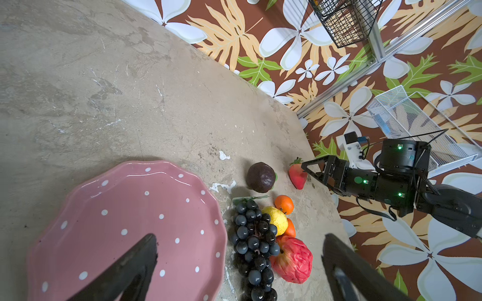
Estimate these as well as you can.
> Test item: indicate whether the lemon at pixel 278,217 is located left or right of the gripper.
Right, judging by the image.
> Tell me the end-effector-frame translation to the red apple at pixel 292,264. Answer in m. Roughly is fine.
It's 0.09m to the right, 0.20m down and 0.11m forward.
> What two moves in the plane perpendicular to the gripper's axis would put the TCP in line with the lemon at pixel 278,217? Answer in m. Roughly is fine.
The in-plane displacement from the gripper axis to the lemon at pixel 278,217 amounts to 0.07m to the right and 0.17m down.
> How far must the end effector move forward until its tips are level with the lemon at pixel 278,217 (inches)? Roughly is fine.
Looks like 7in.
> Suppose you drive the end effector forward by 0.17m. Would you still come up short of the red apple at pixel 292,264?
nope
